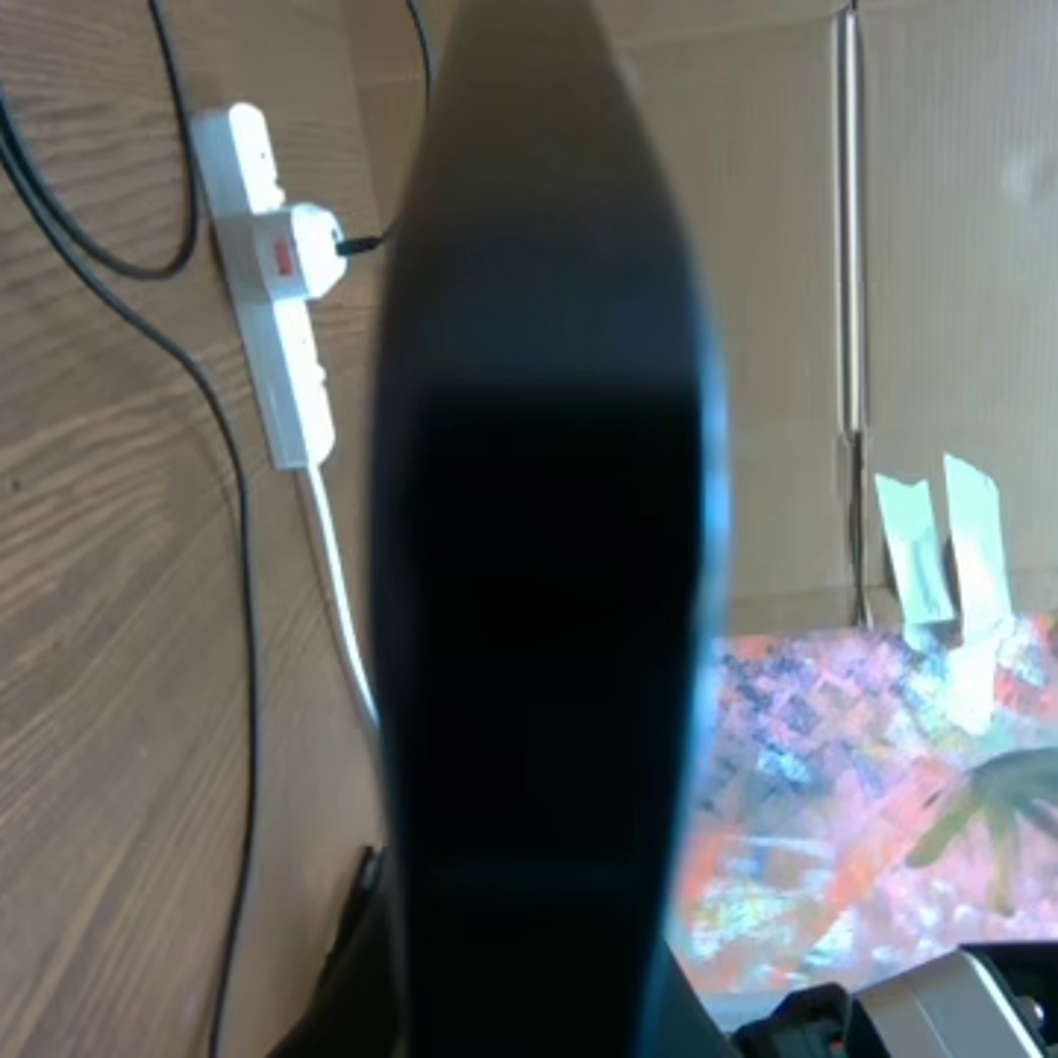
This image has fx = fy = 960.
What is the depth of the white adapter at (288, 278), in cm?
55.0
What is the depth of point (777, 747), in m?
1.117
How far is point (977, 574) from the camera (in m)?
1.018
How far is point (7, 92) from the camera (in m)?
0.356
